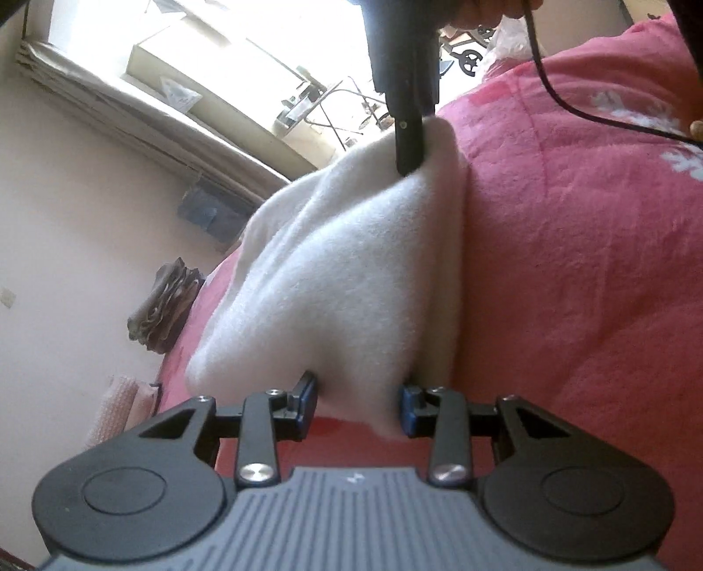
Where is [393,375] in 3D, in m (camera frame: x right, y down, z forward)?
(0.017, 0.031, 0.134)

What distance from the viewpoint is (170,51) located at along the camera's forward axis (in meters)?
1.365

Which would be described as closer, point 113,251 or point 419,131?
point 419,131

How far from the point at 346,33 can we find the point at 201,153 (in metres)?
1.786

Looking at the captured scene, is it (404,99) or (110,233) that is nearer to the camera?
(404,99)

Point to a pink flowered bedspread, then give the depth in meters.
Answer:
(571,286), 0.132 meters

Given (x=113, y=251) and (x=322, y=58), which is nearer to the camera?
(x=113, y=251)

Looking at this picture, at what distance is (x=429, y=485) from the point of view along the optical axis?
2.35 inches

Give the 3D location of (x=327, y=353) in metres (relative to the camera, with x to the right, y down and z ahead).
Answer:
(-0.012, 0.024, 0.152)

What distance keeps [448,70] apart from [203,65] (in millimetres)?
1519

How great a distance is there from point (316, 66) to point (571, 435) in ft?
7.067

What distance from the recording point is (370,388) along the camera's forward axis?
0.450ft

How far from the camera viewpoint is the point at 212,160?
1601 mm

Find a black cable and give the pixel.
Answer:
(569, 107)

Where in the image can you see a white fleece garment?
(343, 272)

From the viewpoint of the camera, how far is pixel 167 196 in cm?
173.2

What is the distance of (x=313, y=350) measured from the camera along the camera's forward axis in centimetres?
15.6

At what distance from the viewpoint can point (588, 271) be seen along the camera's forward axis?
4.99 inches

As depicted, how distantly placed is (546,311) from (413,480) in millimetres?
116

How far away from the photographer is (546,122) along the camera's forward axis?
18.8 centimetres
